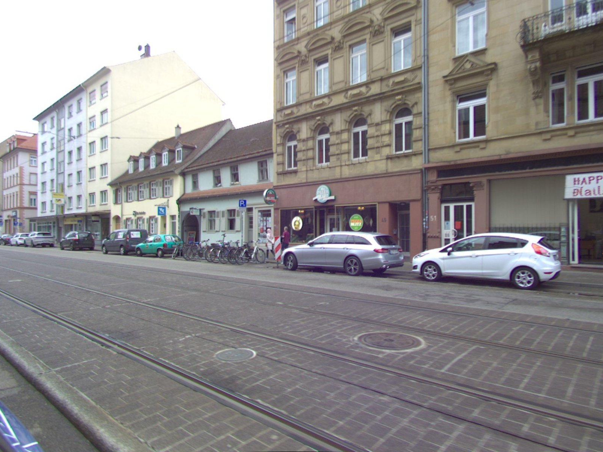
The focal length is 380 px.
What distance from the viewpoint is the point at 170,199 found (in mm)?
30646

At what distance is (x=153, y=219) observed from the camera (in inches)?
1284

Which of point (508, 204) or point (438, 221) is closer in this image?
point (508, 204)

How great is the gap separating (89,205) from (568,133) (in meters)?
44.8

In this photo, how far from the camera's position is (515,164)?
14.1 m

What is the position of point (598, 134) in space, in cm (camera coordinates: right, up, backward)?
(985, 295, -1256)

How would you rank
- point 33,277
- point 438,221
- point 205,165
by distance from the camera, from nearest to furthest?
point 33,277 → point 438,221 → point 205,165

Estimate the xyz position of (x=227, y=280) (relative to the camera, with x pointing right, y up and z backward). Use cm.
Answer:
(-210, -151, -1064)

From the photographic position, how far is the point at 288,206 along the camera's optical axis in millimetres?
21537

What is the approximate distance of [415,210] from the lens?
16.4m

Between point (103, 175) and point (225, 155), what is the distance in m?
19.7

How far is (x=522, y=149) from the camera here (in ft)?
46.1

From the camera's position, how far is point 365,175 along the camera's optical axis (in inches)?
715

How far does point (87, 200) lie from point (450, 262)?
42980 millimetres

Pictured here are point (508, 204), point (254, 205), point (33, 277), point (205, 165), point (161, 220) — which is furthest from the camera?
point (161, 220)

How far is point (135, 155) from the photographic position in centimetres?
4071

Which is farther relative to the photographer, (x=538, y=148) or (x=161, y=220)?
(x=161, y=220)

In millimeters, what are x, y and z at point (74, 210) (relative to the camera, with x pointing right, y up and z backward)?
(-27753, 1811, -45585)

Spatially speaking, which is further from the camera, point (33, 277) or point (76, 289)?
point (33, 277)

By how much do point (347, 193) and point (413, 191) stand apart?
347cm

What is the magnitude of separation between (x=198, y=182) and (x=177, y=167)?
287 cm

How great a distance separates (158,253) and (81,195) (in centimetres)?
2794

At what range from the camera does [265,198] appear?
21.4m
